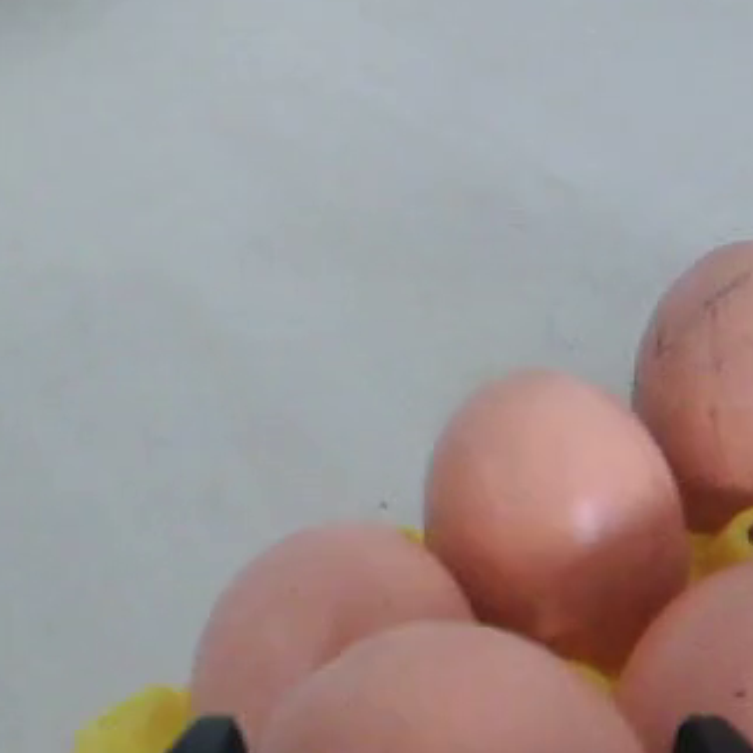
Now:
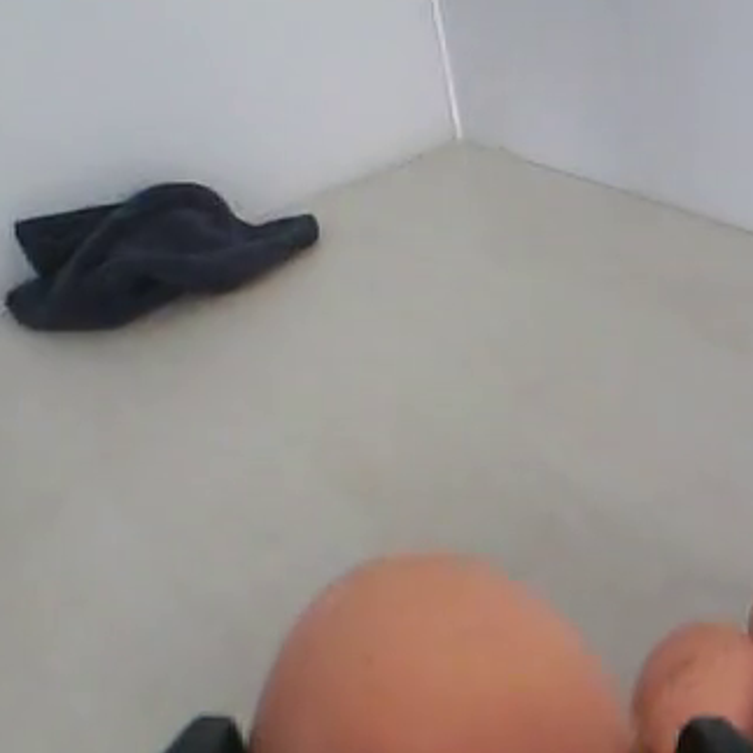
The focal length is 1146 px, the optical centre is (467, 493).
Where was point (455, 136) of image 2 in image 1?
out of view
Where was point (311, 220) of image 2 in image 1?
out of view
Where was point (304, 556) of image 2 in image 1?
[163, 228]
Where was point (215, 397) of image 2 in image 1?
[55, 55]
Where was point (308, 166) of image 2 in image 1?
out of view
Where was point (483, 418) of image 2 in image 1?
[401, 97]
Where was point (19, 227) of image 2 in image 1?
out of view
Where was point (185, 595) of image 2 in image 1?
out of view
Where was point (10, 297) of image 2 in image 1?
out of view
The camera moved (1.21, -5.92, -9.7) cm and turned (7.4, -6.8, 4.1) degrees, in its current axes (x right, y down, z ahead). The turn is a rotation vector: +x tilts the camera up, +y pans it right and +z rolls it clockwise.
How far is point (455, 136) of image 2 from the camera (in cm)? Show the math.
Same point in image 1: out of view, so can't triangulate
Estimated depth ≈ 93.7 cm
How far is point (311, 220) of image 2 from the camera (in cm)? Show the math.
Same point in image 1: out of view, so can't triangulate
Estimated depth ≈ 81.3 cm
